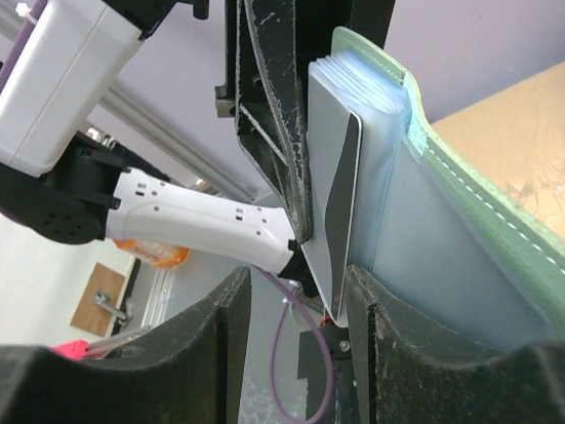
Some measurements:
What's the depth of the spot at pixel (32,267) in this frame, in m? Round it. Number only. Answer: 2.50
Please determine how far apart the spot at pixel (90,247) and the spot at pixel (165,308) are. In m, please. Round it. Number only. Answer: 2.21
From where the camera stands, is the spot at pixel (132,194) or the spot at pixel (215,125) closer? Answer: spot at pixel (132,194)
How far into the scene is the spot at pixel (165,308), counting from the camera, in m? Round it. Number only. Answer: 0.86
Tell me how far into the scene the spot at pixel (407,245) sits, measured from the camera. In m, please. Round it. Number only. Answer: 0.11
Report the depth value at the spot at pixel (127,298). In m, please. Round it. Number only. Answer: 2.88
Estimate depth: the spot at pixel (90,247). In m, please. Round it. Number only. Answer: 2.80
